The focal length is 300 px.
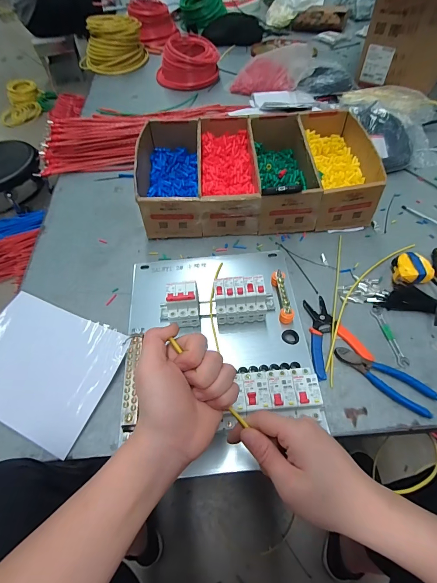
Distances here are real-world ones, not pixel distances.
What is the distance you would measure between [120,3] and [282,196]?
6.867 feet

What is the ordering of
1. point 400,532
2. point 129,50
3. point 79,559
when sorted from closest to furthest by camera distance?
1. point 79,559
2. point 400,532
3. point 129,50

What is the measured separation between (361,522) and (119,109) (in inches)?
51.02

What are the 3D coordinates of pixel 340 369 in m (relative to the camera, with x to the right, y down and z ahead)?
(0.211, 0.136, 0.525)

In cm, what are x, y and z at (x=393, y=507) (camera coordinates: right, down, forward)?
(15.3, 18.9, 26.6)

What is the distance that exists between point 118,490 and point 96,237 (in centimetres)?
59.5

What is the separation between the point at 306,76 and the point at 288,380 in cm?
108.0

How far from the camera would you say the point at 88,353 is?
522 millimetres

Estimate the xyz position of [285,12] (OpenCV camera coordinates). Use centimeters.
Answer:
(32.2, -133.9, 145.7)

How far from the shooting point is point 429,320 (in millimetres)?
571

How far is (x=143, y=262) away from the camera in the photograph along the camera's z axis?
2.199 feet

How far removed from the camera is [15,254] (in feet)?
4.025

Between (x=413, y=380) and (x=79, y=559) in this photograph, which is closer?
(x=79, y=559)

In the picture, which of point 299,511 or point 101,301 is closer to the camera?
point 299,511

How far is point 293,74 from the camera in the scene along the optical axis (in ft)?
3.436

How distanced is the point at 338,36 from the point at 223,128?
102.4 cm

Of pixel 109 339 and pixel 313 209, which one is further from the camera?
pixel 313 209

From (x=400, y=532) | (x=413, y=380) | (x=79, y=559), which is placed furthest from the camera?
(x=413, y=380)

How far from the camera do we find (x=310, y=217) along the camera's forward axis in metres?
0.672

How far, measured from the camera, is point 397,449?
0.856 m

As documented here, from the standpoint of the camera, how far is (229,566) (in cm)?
72.2

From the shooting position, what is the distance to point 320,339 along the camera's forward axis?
55.5 cm

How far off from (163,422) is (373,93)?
1208mm
